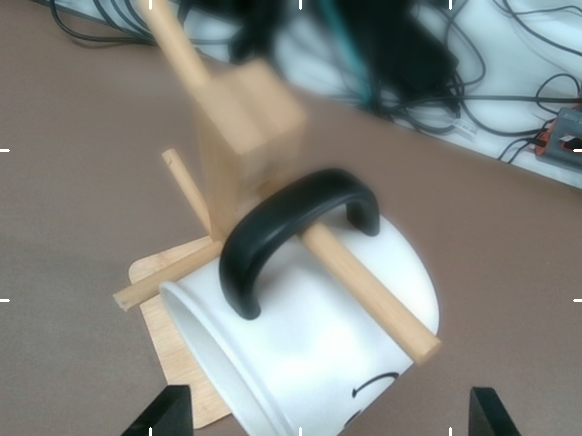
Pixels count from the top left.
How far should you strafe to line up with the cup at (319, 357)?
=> Approximately 0.4 cm left.
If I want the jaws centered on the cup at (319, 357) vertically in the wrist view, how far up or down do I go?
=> 1.9 cm up in the tool frame.
